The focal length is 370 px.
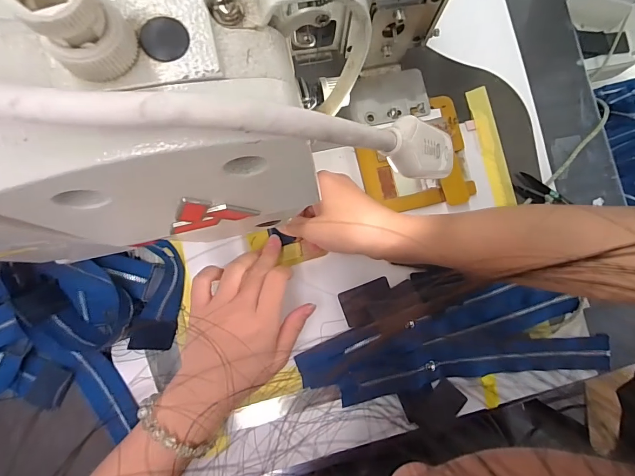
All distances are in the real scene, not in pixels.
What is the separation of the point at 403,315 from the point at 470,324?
70mm

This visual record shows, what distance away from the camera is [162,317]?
33.7cm

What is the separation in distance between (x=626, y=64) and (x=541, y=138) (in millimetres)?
327

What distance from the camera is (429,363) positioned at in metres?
0.348

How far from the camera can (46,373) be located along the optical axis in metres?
0.346

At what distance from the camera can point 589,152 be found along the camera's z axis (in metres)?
0.381

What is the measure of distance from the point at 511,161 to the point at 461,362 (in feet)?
0.724

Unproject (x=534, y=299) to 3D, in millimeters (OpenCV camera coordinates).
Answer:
(229, 65, 362)

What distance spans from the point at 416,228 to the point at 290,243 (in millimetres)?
130

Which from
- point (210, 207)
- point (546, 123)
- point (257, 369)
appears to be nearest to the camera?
point (210, 207)

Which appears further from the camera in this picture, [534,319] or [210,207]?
[534,319]

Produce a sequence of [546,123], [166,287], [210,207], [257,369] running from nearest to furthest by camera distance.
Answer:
[210,207]
[257,369]
[166,287]
[546,123]

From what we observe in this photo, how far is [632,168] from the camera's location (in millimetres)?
601

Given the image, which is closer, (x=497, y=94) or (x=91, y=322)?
(x=91, y=322)

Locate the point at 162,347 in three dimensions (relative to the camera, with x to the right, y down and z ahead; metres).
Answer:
(-0.135, 0.098, 0.341)

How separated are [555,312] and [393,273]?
181 mm

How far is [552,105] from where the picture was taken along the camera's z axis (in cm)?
38.3

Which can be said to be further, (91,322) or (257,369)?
(91,322)

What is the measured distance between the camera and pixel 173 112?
0.091 m

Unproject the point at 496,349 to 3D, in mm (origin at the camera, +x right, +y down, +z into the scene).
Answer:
(186, 116, 360)

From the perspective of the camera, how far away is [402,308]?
356 millimetres

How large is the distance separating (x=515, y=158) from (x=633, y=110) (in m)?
0.462

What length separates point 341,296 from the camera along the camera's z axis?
13.99 inches
